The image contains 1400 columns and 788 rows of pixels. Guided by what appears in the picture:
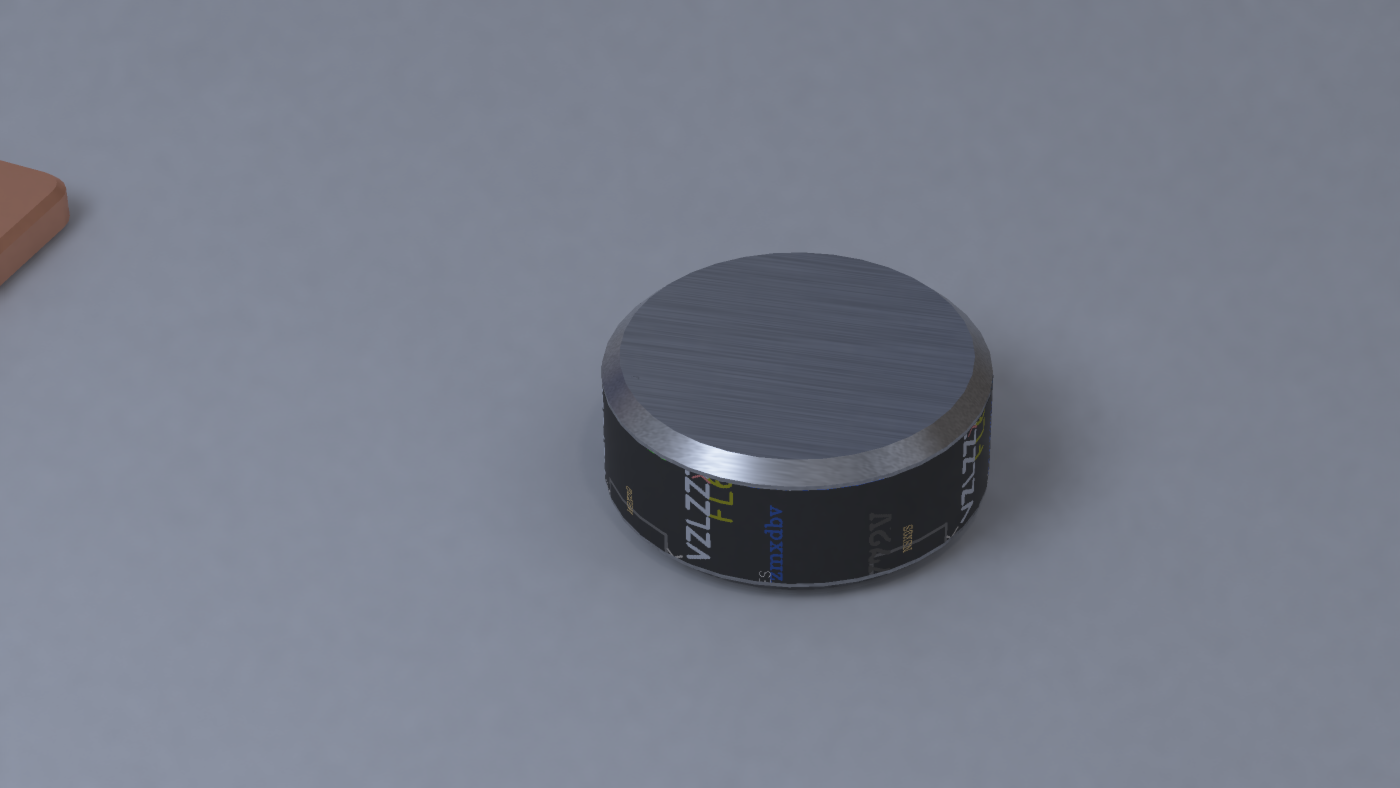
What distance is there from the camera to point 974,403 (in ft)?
2.650

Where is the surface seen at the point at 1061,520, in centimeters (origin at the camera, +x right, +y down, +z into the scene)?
(7.9, 2.8, 82.7)

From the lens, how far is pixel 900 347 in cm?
82.0

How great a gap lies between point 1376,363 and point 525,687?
8.76 inches

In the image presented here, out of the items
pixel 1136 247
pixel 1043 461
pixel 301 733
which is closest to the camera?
pixel 301 733

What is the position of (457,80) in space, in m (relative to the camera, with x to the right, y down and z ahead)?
(-0.063, -0.081, 0.978)

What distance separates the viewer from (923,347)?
0.820 m

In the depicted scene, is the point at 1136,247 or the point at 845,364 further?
the point at 1136,247

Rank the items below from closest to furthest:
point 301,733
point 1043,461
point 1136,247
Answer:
point 301,733 → point 1043,461 → point 1136,247

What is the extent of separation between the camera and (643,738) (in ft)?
2.531

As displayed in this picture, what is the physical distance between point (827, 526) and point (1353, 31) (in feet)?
0.902

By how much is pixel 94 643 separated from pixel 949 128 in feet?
0.905

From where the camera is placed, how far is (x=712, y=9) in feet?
3.300

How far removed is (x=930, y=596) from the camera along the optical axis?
807 mm

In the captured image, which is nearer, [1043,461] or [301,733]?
[301,733]

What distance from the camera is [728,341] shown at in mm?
823

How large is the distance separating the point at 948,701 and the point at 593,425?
0.122 meters

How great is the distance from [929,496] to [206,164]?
0.239 meters

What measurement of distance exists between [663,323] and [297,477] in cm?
9.0

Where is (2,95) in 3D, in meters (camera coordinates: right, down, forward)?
(-0.180, -0.077, 0.975)

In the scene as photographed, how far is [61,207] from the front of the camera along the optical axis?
3.013 feet

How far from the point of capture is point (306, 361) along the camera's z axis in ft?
2.883

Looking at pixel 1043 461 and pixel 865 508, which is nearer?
pixel 865 508
